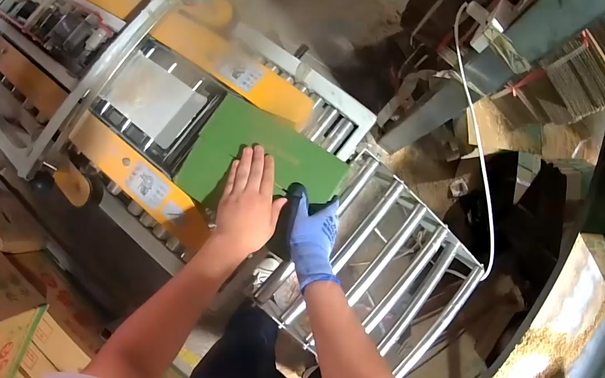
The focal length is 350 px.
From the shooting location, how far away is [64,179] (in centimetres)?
55.8

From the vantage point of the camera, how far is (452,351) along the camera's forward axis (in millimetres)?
1028

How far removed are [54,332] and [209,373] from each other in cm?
72.7

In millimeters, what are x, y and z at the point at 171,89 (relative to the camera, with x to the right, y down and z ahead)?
(-230, -185, 580)

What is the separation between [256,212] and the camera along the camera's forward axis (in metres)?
0.519

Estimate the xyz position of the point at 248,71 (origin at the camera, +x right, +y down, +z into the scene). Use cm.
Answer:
(-9.1, -21.4, 59.9)

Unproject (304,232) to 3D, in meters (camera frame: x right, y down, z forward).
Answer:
(0.004, 0.063, 0.514)

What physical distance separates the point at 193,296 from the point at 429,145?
1.261 meters

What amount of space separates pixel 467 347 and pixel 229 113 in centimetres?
107.5

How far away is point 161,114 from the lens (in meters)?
0.577

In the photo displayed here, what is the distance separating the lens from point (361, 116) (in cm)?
70.5

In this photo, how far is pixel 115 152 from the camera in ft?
1.903

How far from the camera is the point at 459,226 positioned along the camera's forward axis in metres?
1.395

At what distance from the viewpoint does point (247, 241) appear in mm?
495

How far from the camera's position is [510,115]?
855mm

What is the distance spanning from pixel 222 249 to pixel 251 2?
4.698 ft

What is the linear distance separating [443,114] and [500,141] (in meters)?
0.193

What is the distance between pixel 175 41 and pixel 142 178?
27.1cm
